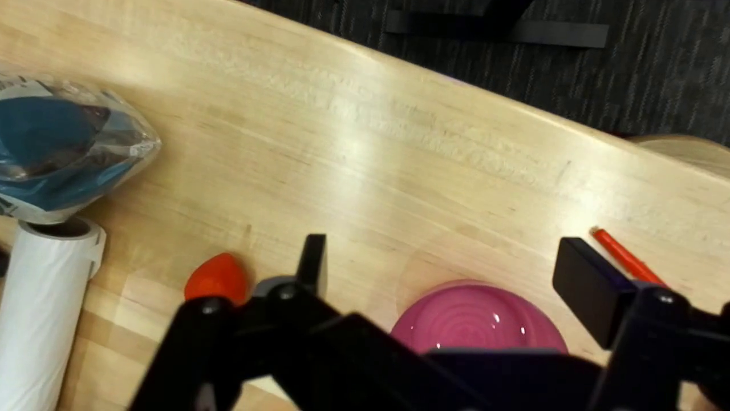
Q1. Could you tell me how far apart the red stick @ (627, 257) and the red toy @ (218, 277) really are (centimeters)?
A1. Roughly 29.4 centimeters

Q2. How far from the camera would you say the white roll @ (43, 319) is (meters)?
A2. Roughly 0.334 meters

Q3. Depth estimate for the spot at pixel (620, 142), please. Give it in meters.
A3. Roughly 0.287 meters

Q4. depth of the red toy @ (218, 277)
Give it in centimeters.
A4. Roughly 32.0 centimeters

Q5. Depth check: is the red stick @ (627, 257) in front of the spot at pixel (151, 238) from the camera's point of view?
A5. Yes

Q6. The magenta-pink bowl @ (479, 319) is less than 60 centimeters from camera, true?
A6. Yes

